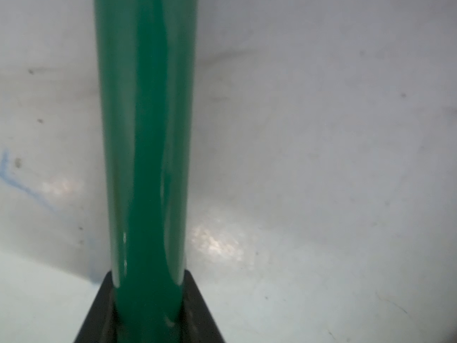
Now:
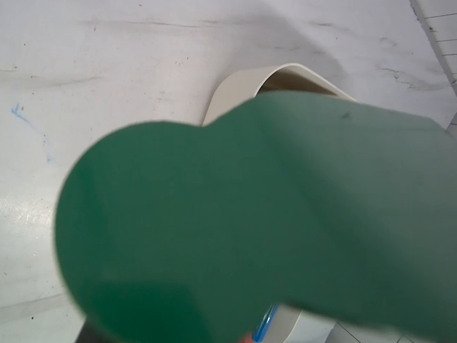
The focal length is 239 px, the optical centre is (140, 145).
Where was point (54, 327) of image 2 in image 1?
out of view
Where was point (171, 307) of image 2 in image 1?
moved
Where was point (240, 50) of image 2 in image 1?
out of view
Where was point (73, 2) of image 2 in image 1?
out of view
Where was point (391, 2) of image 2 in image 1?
out of view
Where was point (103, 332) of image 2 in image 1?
on the gripper
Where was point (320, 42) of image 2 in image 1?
out of view
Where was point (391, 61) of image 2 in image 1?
out of view
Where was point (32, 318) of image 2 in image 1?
out of view
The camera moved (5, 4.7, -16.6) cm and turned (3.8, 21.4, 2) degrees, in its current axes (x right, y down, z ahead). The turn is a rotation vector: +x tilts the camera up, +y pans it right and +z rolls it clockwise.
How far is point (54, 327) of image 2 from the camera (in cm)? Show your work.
Same point in image 1: out of view, so can't triangulate
Depth ≈ 30.0 cm
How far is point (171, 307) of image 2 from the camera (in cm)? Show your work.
Same point in image 1: it moved, so can't triangulate
Depth ≈ 8.9 cm
